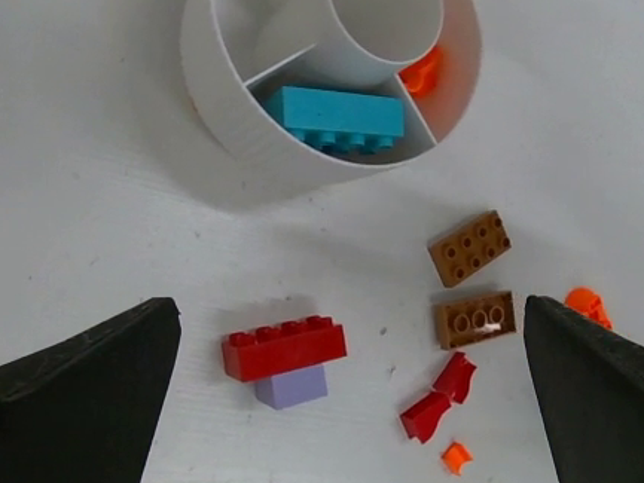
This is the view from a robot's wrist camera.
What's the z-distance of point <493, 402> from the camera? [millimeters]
Approximately 420mm.

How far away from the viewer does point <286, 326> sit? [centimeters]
Approximately 33.8cm.

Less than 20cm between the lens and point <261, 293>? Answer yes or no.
No.

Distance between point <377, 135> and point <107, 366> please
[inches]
Approximately 7.9in.

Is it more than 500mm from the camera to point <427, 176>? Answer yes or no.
No.

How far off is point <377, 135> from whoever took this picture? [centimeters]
Approximately 28.7cm.

